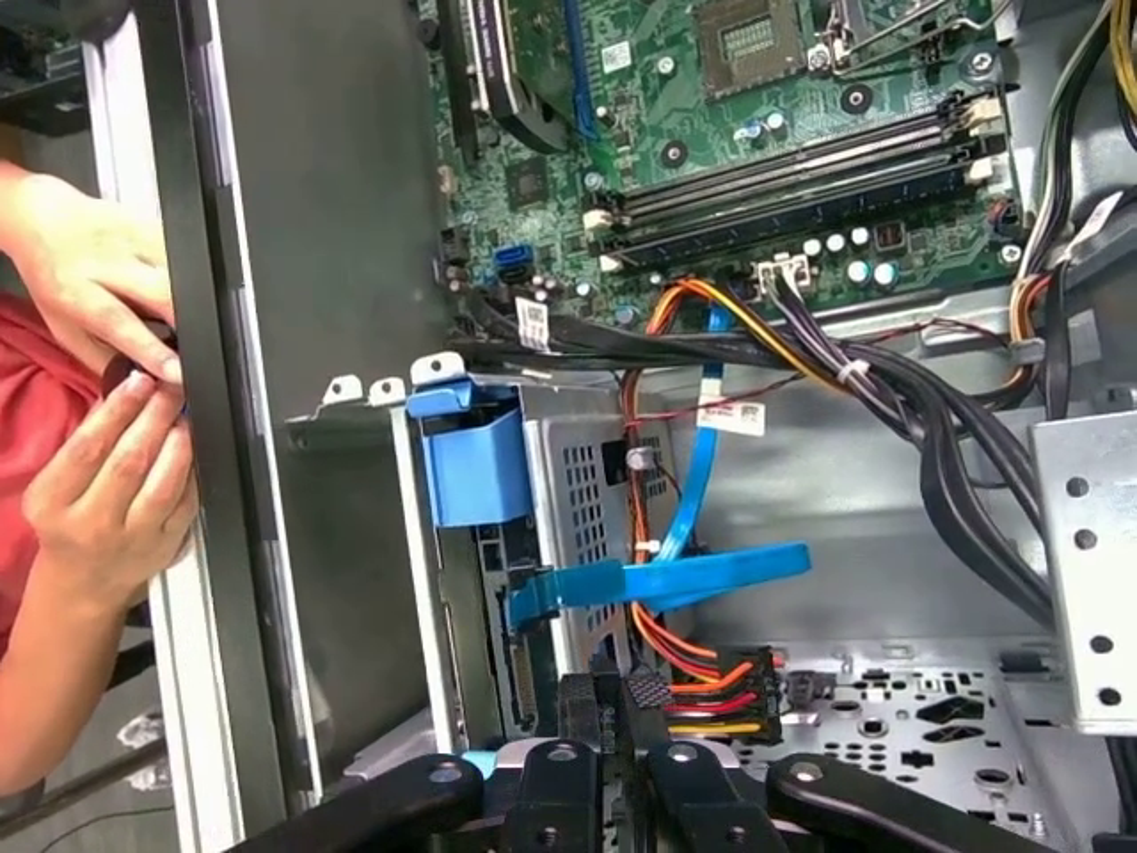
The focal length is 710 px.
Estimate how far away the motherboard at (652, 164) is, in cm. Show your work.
Actual size: about 25.0 cm
Endpoints: (441, 164), (1009, 164)
Size in pixels = 1009 - 441 = 568 px
Depth = focal length * actual size / size in pixels = 710 * 25.0 / 568 = 31.2 cm
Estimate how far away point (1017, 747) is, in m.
0.212
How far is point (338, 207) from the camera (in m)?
0.273
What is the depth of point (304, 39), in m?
0.263
